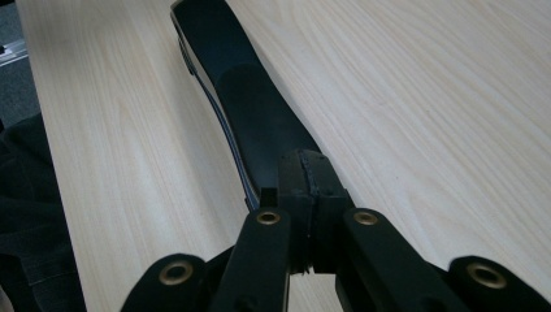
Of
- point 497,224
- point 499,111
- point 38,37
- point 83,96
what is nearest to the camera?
point 497,224

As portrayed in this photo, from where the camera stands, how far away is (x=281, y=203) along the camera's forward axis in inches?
3.17

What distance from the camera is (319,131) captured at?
0.237 metres

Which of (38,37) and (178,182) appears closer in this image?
(178,182)

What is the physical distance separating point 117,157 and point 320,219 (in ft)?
0.708

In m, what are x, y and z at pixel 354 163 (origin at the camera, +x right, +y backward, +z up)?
(0.063, -0.225, -0.006)

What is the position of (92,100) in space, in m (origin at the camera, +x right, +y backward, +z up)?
(-0.168, -0.260, 0.051)

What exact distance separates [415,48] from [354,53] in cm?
5.7

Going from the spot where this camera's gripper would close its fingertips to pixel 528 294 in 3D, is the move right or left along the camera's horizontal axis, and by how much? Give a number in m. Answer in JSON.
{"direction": "right", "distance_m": 0.038}

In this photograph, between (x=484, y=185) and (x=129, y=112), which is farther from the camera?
(x=129, y=112)

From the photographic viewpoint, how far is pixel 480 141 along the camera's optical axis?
0.227 meters

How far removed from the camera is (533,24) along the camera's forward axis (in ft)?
0.877

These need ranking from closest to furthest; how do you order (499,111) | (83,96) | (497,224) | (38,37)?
1. (497,224)
2. (499,111)
3. (83,96)
4. (38,37)

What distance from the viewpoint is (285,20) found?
284 millimetres

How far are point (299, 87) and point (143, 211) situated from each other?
0.166 metres

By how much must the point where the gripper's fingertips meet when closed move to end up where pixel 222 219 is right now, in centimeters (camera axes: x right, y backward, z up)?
(-4.8, -10.2, -4.1)

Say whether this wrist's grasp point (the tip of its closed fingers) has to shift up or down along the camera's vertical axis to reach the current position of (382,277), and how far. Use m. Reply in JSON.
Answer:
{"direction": "down", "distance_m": 0.016}

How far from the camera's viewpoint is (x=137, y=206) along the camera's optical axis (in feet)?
0.726

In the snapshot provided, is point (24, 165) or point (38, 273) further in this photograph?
point (24, 165)

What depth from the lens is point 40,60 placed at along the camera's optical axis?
281 millimetres

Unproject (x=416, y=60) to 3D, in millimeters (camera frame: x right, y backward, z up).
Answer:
(130, -259, 88)

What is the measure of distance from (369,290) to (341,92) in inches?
8.41

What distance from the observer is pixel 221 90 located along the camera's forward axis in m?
0.192

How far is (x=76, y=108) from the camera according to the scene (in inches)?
10.14

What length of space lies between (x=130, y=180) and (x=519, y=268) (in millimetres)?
293

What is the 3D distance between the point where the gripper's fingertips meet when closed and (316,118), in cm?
13.7

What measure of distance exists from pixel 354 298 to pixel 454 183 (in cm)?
19.0
